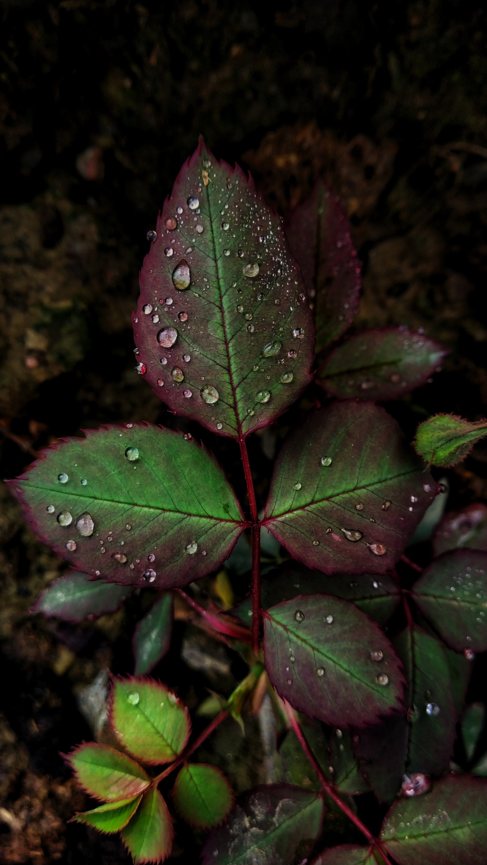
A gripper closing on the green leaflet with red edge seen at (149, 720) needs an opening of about 0.5 inches.
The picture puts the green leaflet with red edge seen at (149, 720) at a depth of 4.1 inches.
